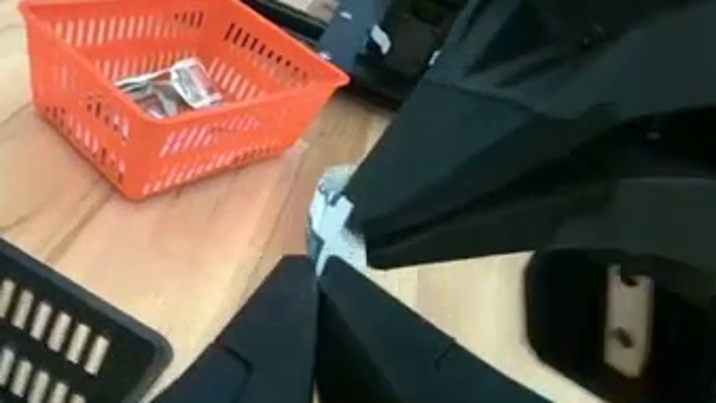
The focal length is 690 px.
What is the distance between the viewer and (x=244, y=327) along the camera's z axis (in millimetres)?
79

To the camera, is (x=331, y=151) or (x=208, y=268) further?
(x=331, y=151)

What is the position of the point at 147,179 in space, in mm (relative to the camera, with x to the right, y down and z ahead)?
(-102, -11, 320)

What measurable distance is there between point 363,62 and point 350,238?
40.6cm

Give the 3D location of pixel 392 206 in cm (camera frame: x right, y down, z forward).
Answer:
(0.6, 0.1, 12.9)

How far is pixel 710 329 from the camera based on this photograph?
16.6 cm

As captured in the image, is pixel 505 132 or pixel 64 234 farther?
pixel 64 234

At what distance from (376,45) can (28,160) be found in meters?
0.285

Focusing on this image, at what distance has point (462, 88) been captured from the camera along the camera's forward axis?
132 mm

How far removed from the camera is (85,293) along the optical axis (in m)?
0.201

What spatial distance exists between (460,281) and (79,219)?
20.7cm

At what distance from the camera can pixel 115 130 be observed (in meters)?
0.309

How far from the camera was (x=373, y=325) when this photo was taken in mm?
81

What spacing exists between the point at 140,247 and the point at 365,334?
0.249 meters

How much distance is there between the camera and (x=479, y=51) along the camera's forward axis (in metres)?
0.137

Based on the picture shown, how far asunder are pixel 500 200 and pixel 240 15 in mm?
336

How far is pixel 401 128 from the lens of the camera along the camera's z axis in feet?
0.436

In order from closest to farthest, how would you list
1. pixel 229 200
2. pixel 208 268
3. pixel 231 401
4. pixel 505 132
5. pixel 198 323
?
pixel 231 401 < pixel 505 132 < pixel 198 323 < pixel 208 268 < pixel 229 200

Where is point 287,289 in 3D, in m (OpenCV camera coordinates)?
(-0.010, 0.012, 0.091)

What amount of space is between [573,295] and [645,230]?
40 millimetres

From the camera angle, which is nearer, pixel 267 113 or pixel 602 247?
pixel 602 247

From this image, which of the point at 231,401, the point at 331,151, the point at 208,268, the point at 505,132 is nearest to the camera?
the point at 231,401

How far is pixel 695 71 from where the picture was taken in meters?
0.129
